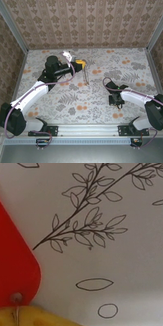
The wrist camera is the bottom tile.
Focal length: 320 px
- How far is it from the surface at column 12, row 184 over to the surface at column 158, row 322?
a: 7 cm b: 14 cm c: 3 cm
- a
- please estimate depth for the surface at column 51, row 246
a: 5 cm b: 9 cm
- b
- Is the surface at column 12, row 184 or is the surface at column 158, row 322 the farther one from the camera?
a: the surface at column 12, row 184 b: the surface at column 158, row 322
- b
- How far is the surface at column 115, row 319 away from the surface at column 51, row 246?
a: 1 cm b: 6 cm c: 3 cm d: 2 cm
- c
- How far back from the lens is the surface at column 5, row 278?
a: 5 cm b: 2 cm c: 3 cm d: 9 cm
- d
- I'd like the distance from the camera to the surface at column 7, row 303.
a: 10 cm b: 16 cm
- a
